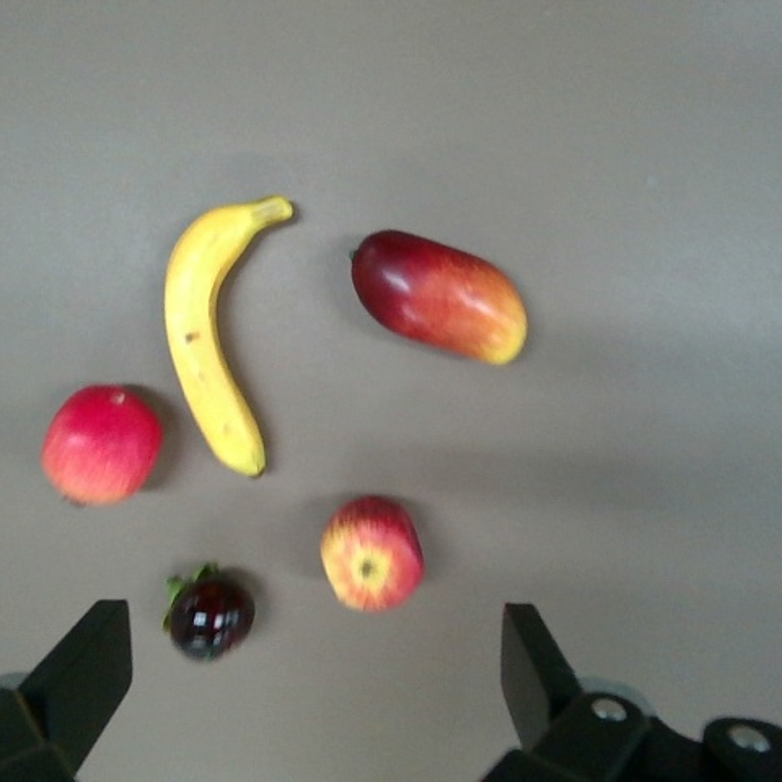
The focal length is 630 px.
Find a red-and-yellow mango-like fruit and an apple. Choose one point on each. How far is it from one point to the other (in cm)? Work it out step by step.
Red-and-yellow mango-like fruit: at (432, 292), depth ≈ 38.4 cm
Apple: at (370, 541), depth ≈ 40.3 cm
Gap in the image plane ≈ 16.0 cm
Depth gap = 40.3 − 38.4 = 1.9 cm
Straight-line distance = √(gap in the image plane² + depth gap²) = √(16.0² + 1.9²) = 16.1 cm
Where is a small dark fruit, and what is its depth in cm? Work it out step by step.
Position in the image: (210, 615)
Opposite edges: (169, 634), (241, 586)
Size in the image = √((241 − 169)² + (634 − 586)²) = 87 px
Physical size ≈ 5.8 cm
Distance from the camera = focal length × physical size / size in the image = 630 × 5.8 / 87 = 42.0 cm
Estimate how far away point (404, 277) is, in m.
0.384
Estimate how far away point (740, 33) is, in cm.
40.3
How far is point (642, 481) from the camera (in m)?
0.450
